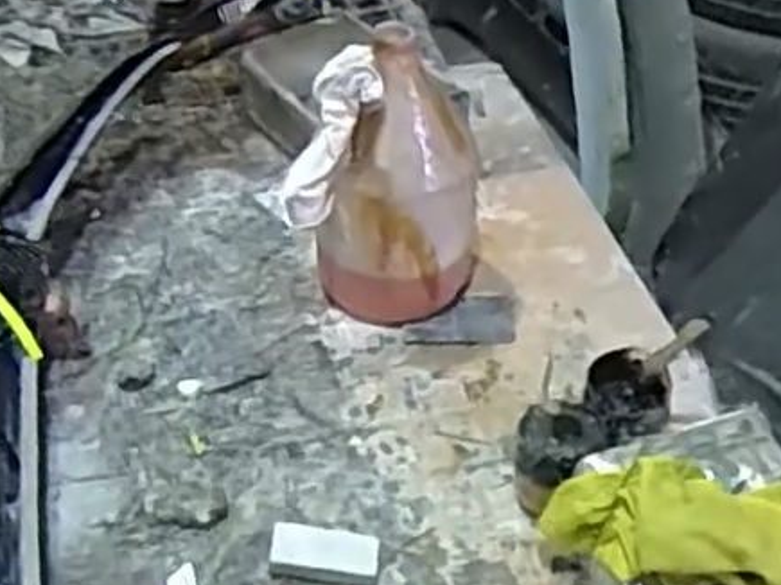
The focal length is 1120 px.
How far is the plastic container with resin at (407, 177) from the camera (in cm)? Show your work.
Endpoints: (411, 38), (332, 307)
Actual size ≈ 26.7 cm
Apparent size = √((411 - 332)² + (307 - 38)²) = 280 px
Depth = focal length × actual size / apparent size = 1120 × 26.7 / 280 = 106.8 cm
